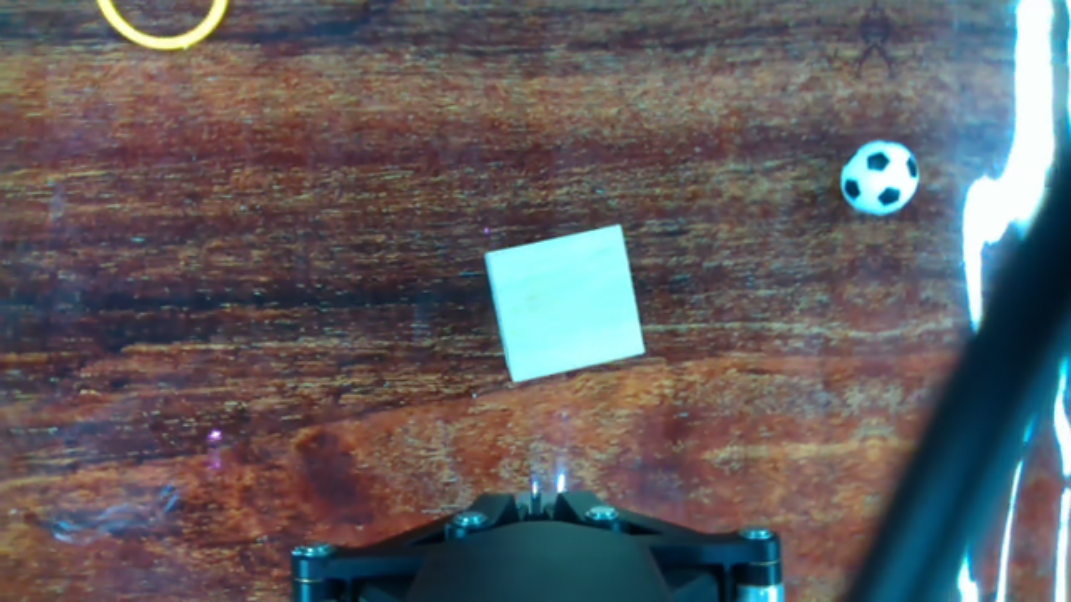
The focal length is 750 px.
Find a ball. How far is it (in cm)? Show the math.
Position in the image: (879, 174)
Endpoints: (879, 141), (879, 214)
Apparent size = 214 - 141 = 73 px
Real size ~ 3.6 cm
Distance from the camera = focal length * real size / apparent size = 750 * 3.6 / 73 = 37.0 cm
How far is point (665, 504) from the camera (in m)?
0.407
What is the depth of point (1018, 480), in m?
0.426
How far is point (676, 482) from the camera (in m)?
0.407
